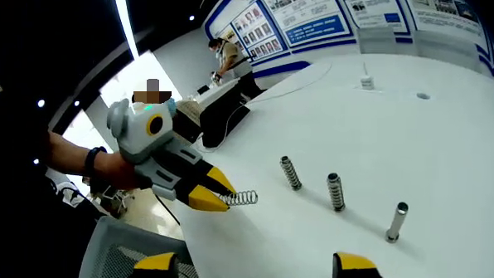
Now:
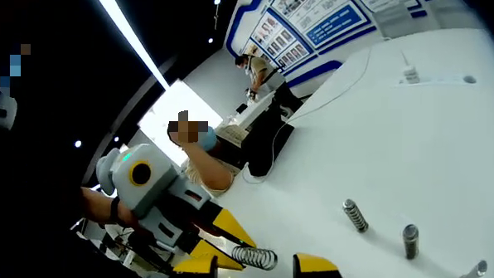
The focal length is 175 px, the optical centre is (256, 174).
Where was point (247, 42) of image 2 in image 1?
[226, 27]
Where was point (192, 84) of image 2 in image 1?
[161, 57]
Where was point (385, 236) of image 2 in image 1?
[316, 194]
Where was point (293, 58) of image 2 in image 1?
[265, 51]
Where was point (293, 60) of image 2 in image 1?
[265, 53]
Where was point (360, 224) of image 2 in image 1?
[294, 182]
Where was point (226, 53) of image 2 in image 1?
[202, 33]
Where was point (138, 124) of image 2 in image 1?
[100, 90]
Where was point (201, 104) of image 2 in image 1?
[166, 79]
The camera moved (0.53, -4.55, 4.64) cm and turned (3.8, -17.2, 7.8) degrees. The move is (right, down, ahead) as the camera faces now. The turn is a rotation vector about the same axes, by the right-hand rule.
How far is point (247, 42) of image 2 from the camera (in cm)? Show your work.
Same point in image 1: (226, 27)
Lens distortion: too large to triangulate
Depth by eye ≈ 312.1 cm
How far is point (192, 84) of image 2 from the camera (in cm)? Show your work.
Same point in image 1: (161, 57)
Lens distortion: too large to triangulate
Depth by eye ≈ 399.1 cm
